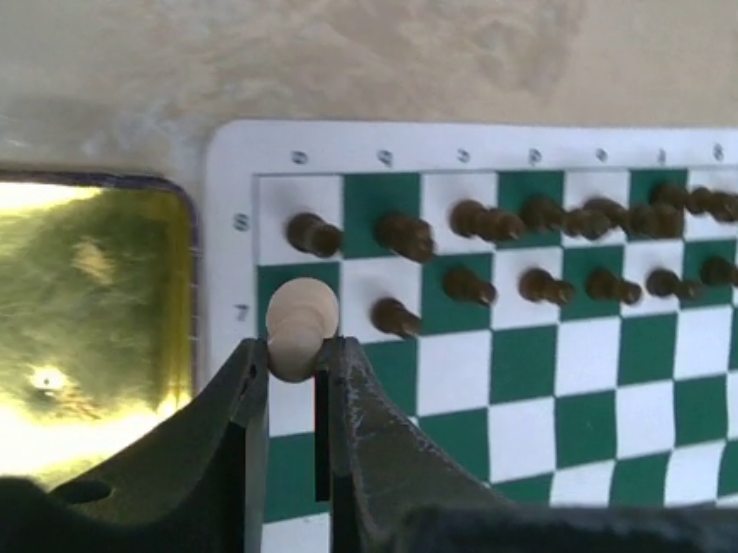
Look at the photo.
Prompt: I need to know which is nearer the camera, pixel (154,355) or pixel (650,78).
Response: Comparing pixel (154,355) and pixel (650,78), the smaller distance from the camera belongs to pixel (154,355).

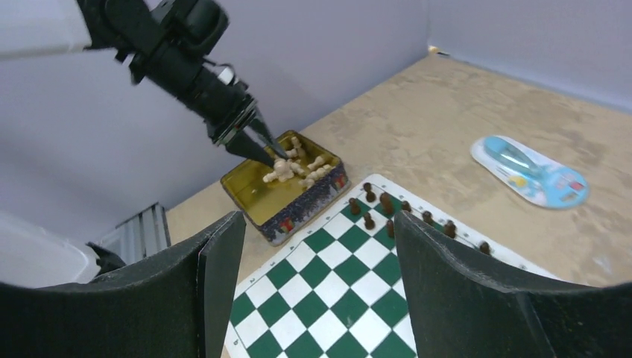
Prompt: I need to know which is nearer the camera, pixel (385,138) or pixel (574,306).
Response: Comparing pixel (385,138) and pixel (574,306), the smaller distance from the camera belongs to pixel (574,306).

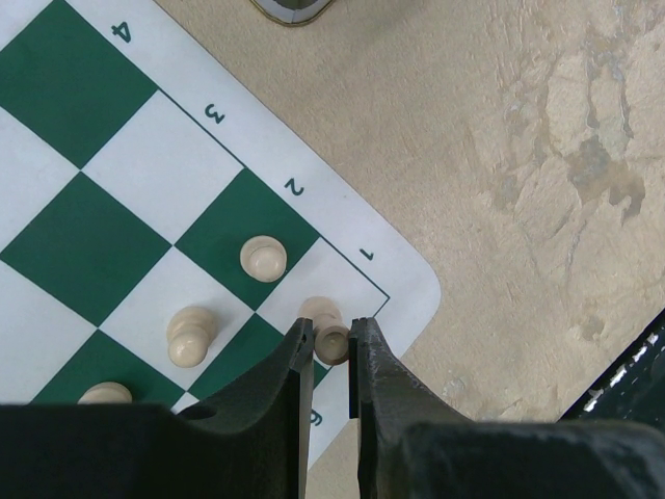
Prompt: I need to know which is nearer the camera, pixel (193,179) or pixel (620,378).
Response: Comparing pixel (193,179) and pixel (620,378), the smaller distance from the camera belongs to pixel (193,179).

